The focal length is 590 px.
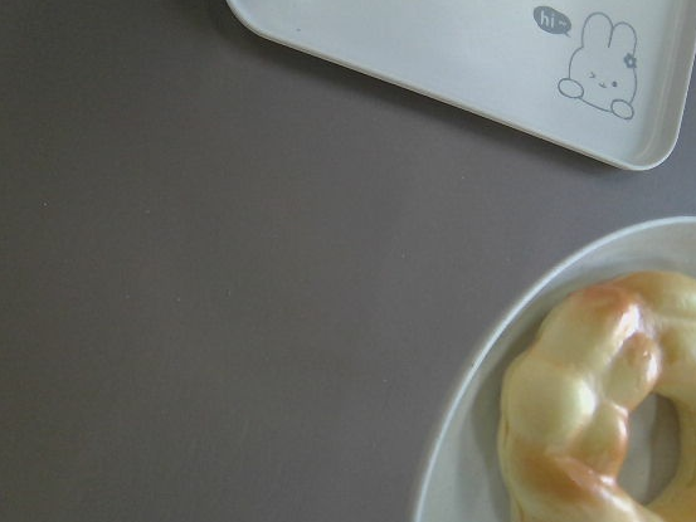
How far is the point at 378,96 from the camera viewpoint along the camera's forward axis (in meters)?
0.348

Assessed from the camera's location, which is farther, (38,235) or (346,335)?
(346,335)

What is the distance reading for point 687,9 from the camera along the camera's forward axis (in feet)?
1.320

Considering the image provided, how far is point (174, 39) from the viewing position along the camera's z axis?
1.047 feet

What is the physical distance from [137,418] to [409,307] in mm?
163

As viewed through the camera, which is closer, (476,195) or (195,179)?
(195,179)

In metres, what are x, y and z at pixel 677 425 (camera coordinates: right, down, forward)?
(0.114, 0.057, 0.198)

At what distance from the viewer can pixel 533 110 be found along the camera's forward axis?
0.372 m

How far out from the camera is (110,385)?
1.006ft

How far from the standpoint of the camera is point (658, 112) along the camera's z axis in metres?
0.395

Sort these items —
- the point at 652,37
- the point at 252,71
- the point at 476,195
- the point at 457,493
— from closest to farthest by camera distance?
the point at 457,493
the point at 252,71
the point at 476,195
the point at 652,37

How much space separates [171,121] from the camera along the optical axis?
31.8 cm

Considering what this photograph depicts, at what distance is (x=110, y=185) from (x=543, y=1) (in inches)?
11.31

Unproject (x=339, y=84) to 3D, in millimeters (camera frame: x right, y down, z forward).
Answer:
(-5, -102, 342)

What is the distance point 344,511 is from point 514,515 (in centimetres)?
18.2

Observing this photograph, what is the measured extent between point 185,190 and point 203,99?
0.166 feet

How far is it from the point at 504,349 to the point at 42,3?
0.937 feet

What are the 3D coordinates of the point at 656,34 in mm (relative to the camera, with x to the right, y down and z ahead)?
(211, -155, 398)

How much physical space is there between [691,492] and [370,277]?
0.196 m

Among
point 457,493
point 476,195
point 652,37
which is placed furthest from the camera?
point 652,37

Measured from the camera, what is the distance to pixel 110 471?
30.6cm

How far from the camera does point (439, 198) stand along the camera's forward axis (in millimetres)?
356

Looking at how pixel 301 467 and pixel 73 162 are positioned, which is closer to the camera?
pixel 73 162
